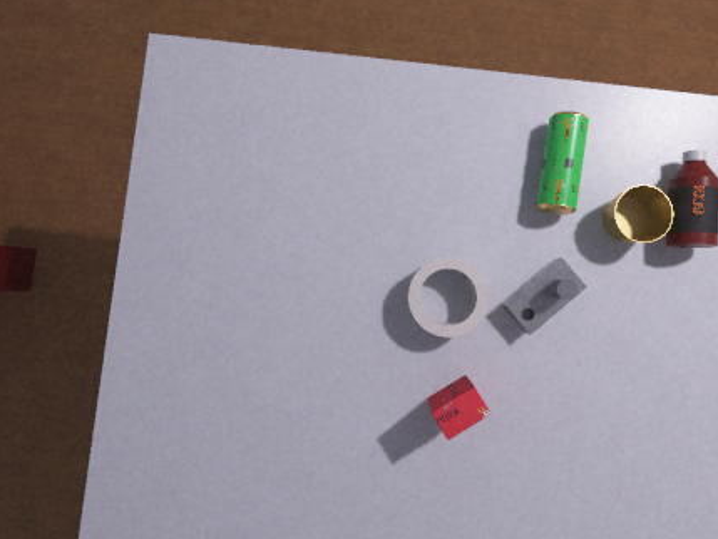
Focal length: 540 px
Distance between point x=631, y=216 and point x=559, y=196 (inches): 5.1
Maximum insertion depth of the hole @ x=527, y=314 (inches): 1.0
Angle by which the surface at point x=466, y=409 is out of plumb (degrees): 90
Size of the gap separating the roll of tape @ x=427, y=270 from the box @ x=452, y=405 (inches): 2.4
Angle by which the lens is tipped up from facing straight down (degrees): 4
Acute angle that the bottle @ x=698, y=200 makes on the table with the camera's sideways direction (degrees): 86
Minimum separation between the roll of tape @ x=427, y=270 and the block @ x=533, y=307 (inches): 1.0
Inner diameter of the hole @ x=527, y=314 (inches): 0.7
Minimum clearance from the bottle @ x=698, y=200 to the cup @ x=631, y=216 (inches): 0.4
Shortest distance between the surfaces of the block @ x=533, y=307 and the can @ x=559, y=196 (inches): 2.5
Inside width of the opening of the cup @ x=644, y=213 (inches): 2.9
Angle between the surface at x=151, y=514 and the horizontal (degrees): 0
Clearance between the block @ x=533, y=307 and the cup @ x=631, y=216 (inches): 3.0
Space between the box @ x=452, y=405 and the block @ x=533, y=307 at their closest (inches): 4.0
